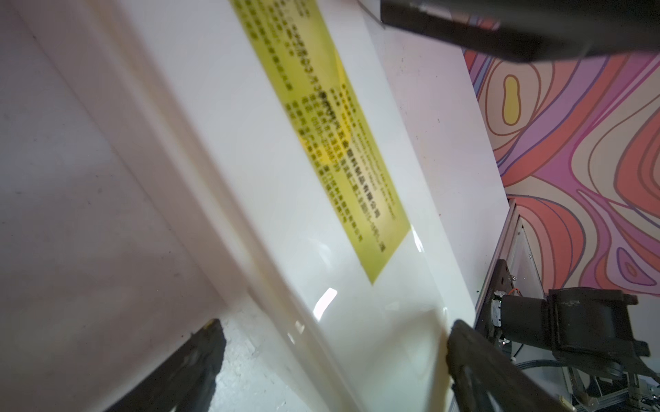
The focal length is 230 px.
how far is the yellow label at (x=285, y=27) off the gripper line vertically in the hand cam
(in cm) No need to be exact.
Approximately 10 cm up.
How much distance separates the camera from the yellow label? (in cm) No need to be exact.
Roughly 6 cm.
